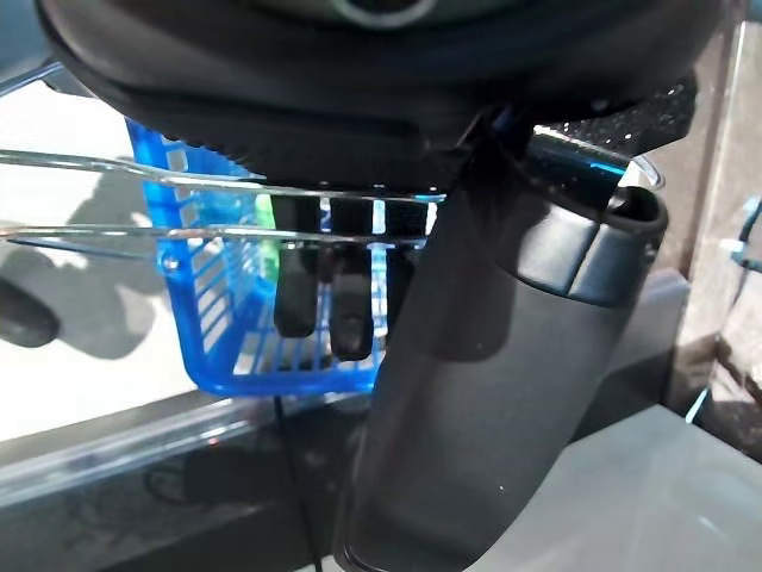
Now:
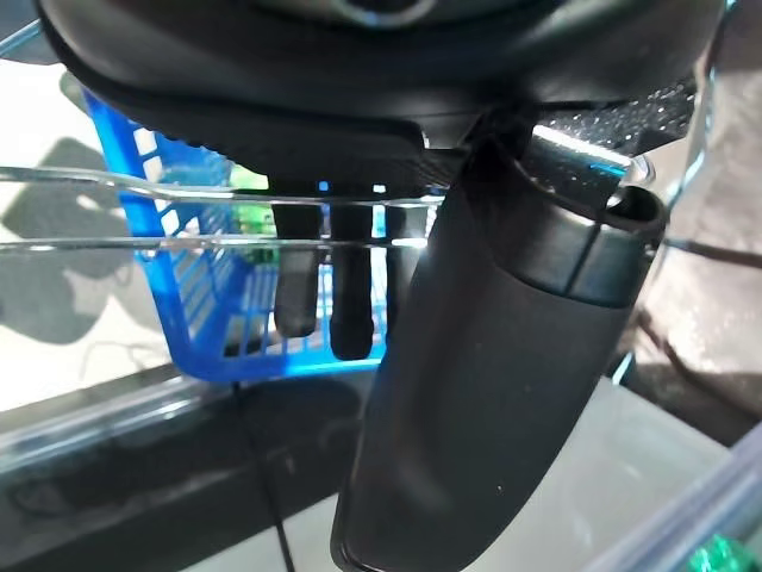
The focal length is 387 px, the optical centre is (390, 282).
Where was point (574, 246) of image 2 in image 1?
moved
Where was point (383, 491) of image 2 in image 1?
on the gripper
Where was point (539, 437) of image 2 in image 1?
on the gripper
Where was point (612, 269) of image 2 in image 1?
on the gripper
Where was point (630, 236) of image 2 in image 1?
on the gripper
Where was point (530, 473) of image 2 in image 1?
on the gripper
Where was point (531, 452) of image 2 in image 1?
on the gripper
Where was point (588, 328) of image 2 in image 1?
on the gripper
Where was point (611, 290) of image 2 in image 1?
on the gripper
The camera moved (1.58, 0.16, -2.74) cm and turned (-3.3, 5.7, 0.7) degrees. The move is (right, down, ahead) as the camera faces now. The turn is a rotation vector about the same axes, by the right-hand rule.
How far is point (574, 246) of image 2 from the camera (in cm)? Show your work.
Same point in image 1: it moved, so can't triangulate
Depth by eye: about 6.6 cm
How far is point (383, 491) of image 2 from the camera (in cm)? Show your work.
Same point in image 1: it moves with the camera, so can't triangulate
Depth by eye: about 10.2 cm
